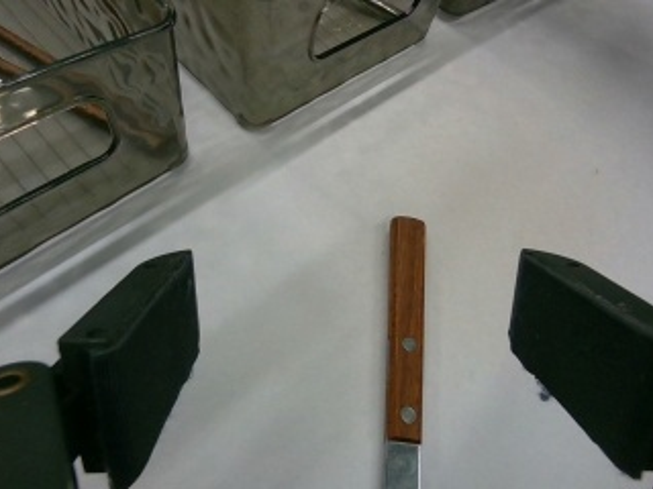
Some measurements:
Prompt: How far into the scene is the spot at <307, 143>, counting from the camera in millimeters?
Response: 234

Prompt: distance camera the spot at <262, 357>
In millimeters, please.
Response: 177

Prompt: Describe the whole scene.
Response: Two dark gripper jaws reach in from the left and right over a white surface. Between them lies a utensil with a brown wooden handle, two metal rivets and a metal part that runs out of view at the bottom. Transparent grey-tinted bins stand along the top left, and the leftmost one has something brown inside.

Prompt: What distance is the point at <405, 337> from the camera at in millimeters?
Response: 180

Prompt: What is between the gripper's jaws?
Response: A utensil with a wooden handle lies on the white surface between the jaws.

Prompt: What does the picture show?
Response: A robot gripper is positioned over a wooden-handled utensil on a white surface, with clear smoky bins behind it.

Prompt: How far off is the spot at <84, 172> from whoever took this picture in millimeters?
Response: 169

